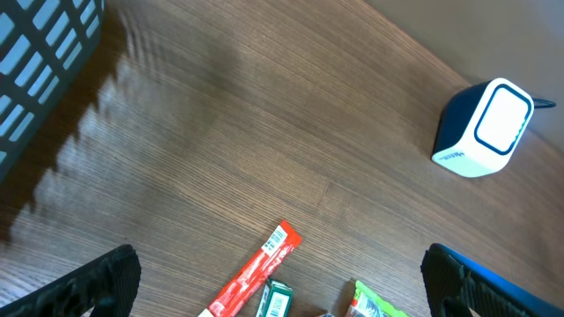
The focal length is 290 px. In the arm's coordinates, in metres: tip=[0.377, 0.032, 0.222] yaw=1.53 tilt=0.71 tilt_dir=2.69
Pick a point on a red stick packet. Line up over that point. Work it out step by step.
Red stick packet: at (235, 293)
Spot straight below the gripper: (211, 226)
Gap right in the image ≈ 0.028 m
Gap up in the image ≈ -0.070 m
Image right, in the arm's axes = (cos(yaw), sin(yaw)) = (cos(1.53), sin(1.53)) = (0.041, 0.999)
Image up, in the arm's axes = (-sin(yaw), cos(yaw)) = (-0.999, 0.041)
Move = gap right × image right + gap up × image up = 0.028 × (0.041, 0.999) + (-0.070) × (-0.999, 0.041) = (0.071, 0.025) m
Goal = tip + move = (0.377, 0.032) + (0.071, 0.025) = (0.448, 0.057) m
Length of the move = √(0.071² + 0.025²) = 0.075 m
Lined up already (within 0.02 m)? 0.075 ≥ 0.02, so no
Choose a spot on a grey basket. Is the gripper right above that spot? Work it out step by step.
Grey basket: at (49, 27)
Spot straight below the gripper: (211, 226)
Gap right in the image ≈ -0.130 m
Gap up in the image ≈ 0.142 m
Image right, in the arm's axes = (cos(yaw), sin(yaw)) = (cos(1.53), sin(1.53)) = (0.041, 0.999)
Image up, in the arm's axes = (-sin(yaw), cos(yaw)) = (-0.999, 0.041)
Move = gap right × image right + gap up × image up = -0.130 × (0.041, 0.999) + 0.142 × (-0.999, 0.041) = (-0.147, -0.124) m
Goal = tip + move = (0.377, 0.032) + (-0.147, -0.124) = (0.230, -0.092) m
Length of the move = √((-0.147)² + (-0.124)²) = 0.192 m
Lined up (within 0.02 m)? 0.192 ≥ 0.02, so no
